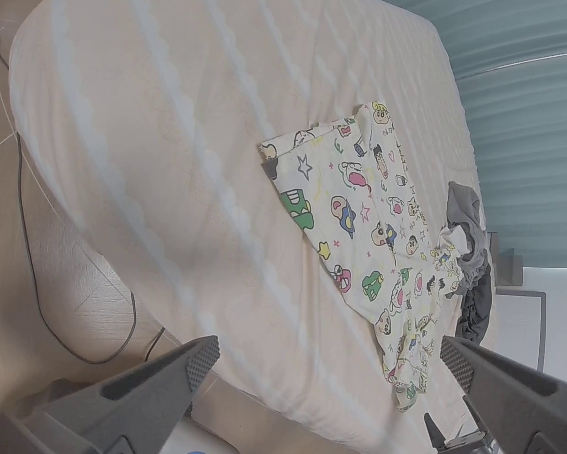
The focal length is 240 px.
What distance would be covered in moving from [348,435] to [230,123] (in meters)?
0.527

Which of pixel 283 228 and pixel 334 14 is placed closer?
pixel 283 228

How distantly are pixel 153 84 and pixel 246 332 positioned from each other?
0.239m

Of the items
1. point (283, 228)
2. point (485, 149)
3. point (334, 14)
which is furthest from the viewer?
point (485, 149)

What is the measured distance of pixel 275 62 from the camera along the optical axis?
24.8 centimetres

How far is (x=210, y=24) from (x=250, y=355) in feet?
1.132

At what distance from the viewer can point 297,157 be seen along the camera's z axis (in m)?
0.244

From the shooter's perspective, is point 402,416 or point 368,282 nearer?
point 368,282

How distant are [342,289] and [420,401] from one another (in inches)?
21.17

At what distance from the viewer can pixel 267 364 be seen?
0.810 feet

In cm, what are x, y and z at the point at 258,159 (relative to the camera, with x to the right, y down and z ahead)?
(-2.6, -6.6, 23.2)

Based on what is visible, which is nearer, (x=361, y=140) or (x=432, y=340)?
(x=361, y=140)

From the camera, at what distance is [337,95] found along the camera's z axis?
31.5cm

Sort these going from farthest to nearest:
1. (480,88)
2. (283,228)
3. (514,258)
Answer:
(514,258) > (480,88) > (283,228)

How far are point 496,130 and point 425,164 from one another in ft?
3.864

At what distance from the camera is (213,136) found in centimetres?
20.6

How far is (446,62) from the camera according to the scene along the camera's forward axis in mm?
828

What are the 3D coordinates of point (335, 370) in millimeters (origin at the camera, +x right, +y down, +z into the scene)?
(66, 200, 293)

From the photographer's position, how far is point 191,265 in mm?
201

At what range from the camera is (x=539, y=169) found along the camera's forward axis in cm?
94.5

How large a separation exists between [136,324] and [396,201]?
0.660 meters

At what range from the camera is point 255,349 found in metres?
0.238

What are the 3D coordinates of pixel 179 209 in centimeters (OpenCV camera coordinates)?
(-8.6, -1.4, 19.2)
